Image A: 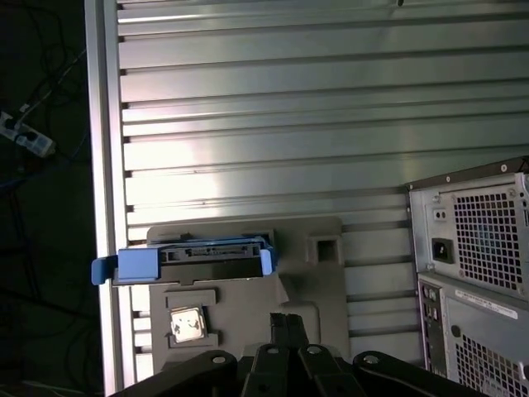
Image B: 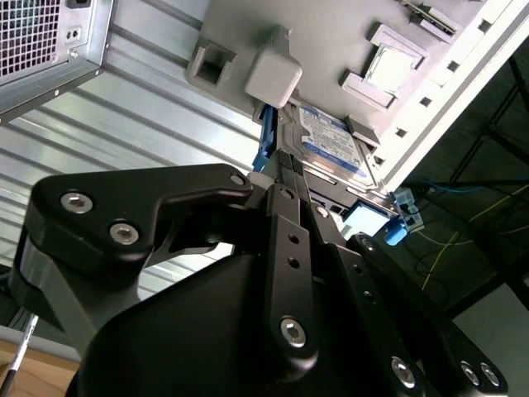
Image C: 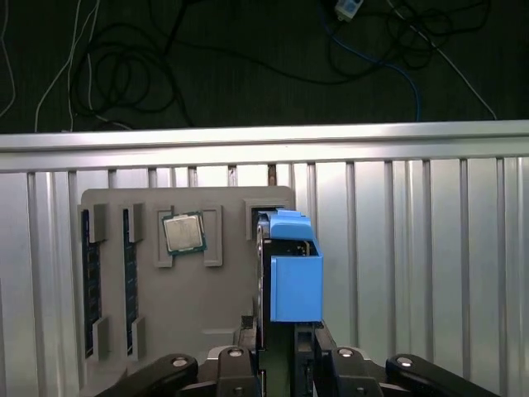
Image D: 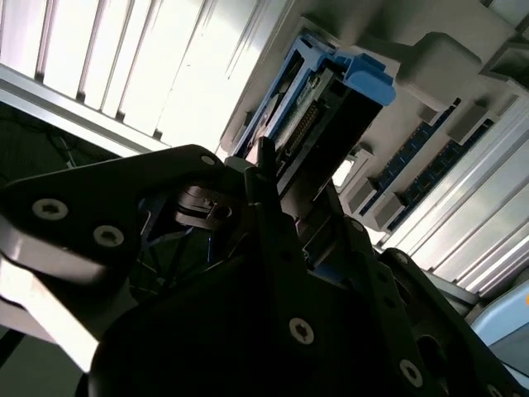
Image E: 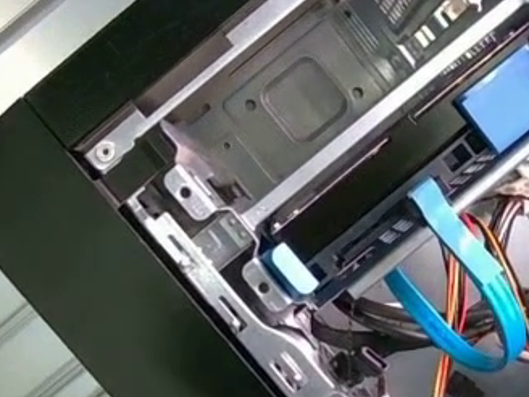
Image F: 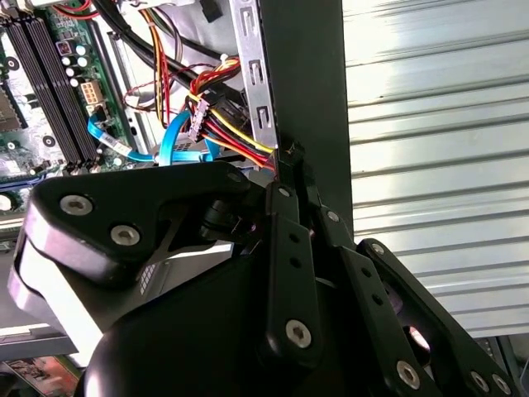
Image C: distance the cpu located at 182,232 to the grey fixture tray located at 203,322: 93 mm
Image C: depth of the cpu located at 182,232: 308 mm
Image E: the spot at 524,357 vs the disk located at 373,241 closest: The disk located at 373,241
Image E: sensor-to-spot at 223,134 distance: 349 mm
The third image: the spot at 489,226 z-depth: 341 mm
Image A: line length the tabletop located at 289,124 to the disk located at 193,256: 219 mm
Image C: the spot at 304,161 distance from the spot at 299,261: 221 mm
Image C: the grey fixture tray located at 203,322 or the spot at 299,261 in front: The spot at 299,261
